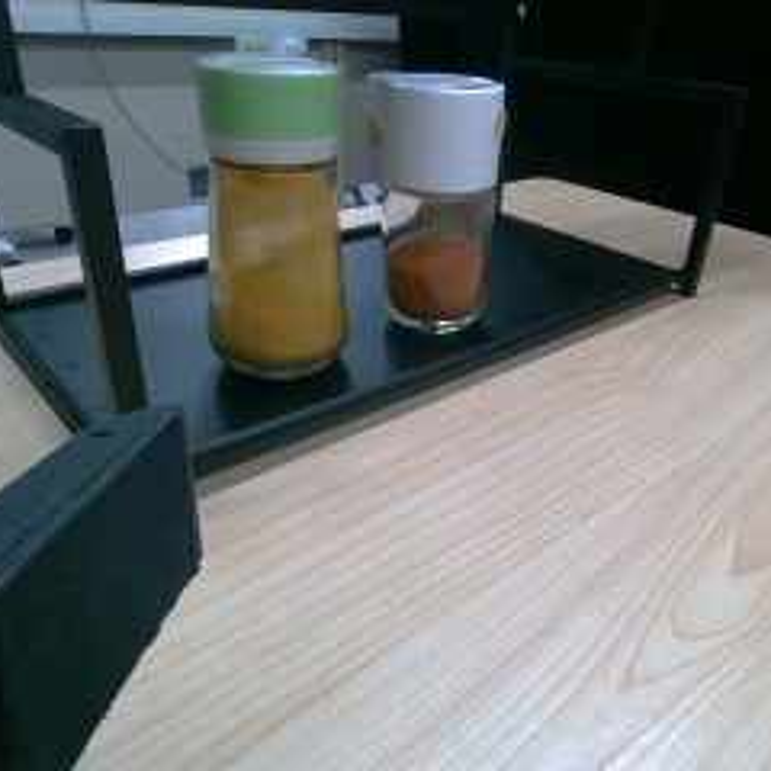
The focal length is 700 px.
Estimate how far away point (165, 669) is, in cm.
22.0
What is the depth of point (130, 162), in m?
1.505
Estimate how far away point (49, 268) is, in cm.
49.9
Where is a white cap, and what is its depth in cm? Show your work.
Position in the image: (435, 114)
Edges: (371, 131), (502, 131)
Span in the image = 502 − 371 = 131 px
Real span ≈ 7.4 cm
Depth = focal length × real span / span in the image = 700 × 7.4 / 131 = 39.5 cm
